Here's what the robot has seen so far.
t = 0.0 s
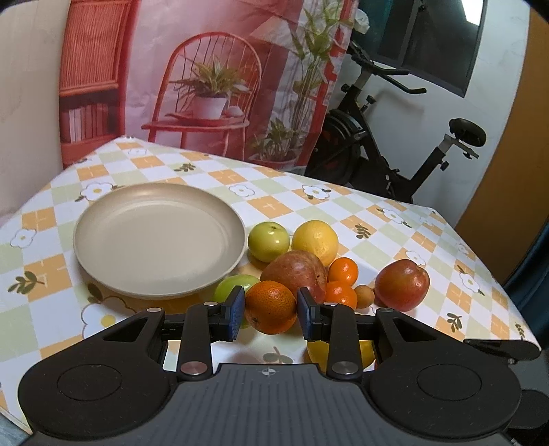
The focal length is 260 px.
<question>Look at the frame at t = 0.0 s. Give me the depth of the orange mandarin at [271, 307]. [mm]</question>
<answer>149</answer>
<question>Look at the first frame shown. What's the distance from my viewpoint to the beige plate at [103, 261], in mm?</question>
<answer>221</answer>
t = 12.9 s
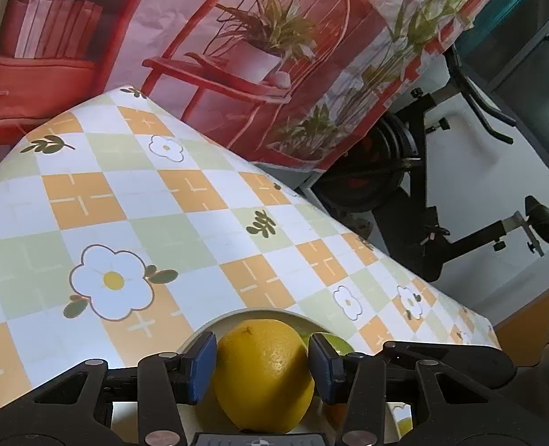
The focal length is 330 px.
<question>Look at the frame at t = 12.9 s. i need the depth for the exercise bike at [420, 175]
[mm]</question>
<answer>1273</answer>
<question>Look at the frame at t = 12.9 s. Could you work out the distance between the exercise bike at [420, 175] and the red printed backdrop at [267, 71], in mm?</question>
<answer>818</answer>
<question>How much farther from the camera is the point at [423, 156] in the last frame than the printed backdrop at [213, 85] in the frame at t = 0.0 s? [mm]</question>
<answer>470</answer>
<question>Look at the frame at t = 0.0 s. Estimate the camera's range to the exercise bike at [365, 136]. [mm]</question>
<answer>1264</answer>
